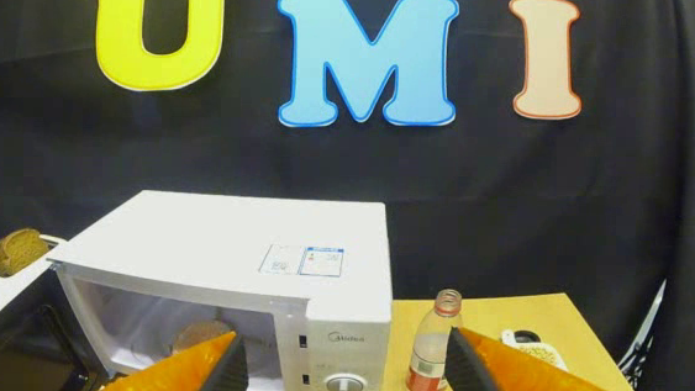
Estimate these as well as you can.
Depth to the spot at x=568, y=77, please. about 71.9 centimeters
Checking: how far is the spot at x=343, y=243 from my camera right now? about 47.3 centimeters
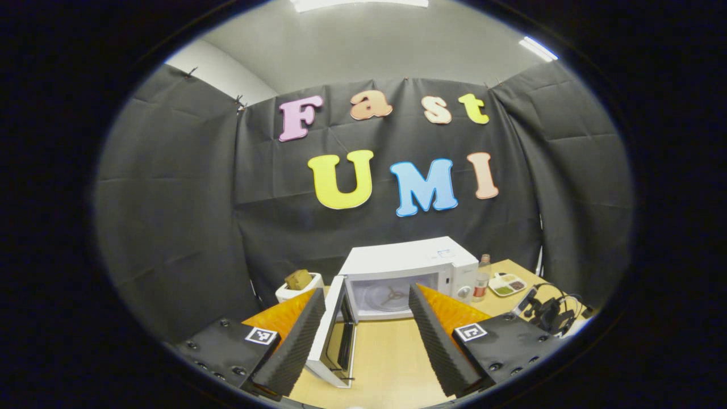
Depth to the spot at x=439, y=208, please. about 94.6 centimeters
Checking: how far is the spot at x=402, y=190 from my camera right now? about 95.2 centimeters
